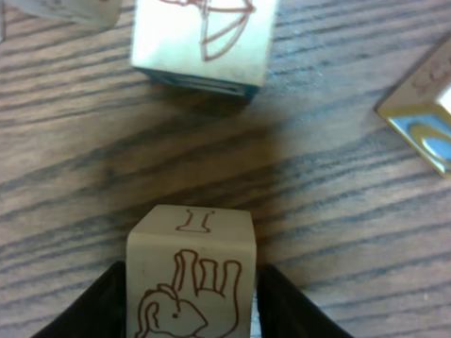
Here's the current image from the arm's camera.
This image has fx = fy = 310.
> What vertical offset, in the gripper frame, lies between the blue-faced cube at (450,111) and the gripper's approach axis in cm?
5.6 cm up in the wrist view.
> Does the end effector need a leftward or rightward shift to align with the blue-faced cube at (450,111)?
Right for the blue-faced cube at (450,111).
